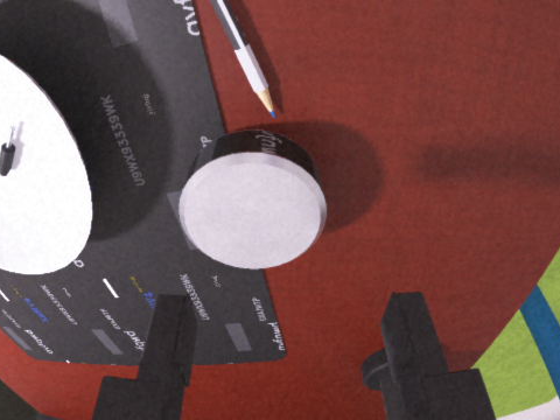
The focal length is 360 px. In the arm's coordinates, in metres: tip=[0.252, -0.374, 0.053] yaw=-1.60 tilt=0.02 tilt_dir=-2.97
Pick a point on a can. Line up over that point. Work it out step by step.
Can: pixel (253, 200)
Going straight down, the gripper lands at: (284, 206)
Gap right in the picture ~ -0.016 m
Gap up in the picture ~ 0.004 m
Picture right, in the arm's axes = (cos(yaw), sin(yaw)) = (cos(-1.60), sin(-1.60)) = (-0.029, -1.000)
Picture up, in the arm's axes = (-sin(yaw), cos(yaw)) = (1.000, -0.029)
Move = gap right * picture right + gap up * picture up = -0.016 * (-0.029, -1.000) + 0.004 * (1.000, -0.029) = (0.004, 0.016) m
Target = tip + move = (0.252, -0.374) + (0.004, 0.016) = (0.256, -0.358) m
Length of the move = sqrt(0.004**2 + 0.016**2) = 0.016 m
Lined up before the move (within 0.02 m)? 0.016 < 0.02, so yes
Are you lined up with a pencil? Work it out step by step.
Pencil: pixel (243, 50)
Going straight down, the gripper lands at: (284, 206)
Gap right in the picture ~ -0.022 m
Gap up in the picture ~ 0.076 m
Picture right, in the arm's axes = (cos(yaw), sin(yaw)) = (cos(-1.60), sin(-1.60)) = (-0.029, -1.000)
Picture up, in the arm's axes = (-sin(yaw), cos(yaw)) = (1.000, -0.029)
Move = gap right * picture right + gap up * picture up = -0.022 * (-0.029, -1.000) + 0.076 * (1.000, -0.029) = (0.077, 0.020) m
Target = tip + move = (0.252, -0.374) + (0.077, 0.020) = (0.329, -0.354) m
Length of the move = sqrt(0.077**2 + 0.020**2) = 0.080 m
Lined up (within 0.02 m)? 0.080 >= 0.02, so no
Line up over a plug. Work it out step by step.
Plug: pixel (7, 154)
Going straight down, the gripper lands at: (284, 206)
Gap right in the picture ~ -0.182 m
Gap up in the picture ~ 0.027 m
Picture right, in the arm's axes = (cos(yaw), sin(yaw)) = (cos(-1.60), sin(-1.60)) = (-0.029, -1.000)
Picture up, in the arm's axes = (-sin(yaw), cos(yaw)) = (1.000, -0.029)
Move = gap right * picture right + gap up * picture up = -0.182 * (-0.029, -1.000) + 0.027 * (1.000, -0.029) = (0.032, 0.181) m
Target = tip + move = (0.252, -0.374) + (0.032, 0.181) = (0.284, -0.193) m
Length of the move = sqrt(0.032**2 + 0.181**2) = 0.184 m
Lined up before the move (within 0.02 m)? 0.184 >= 0.02, so no
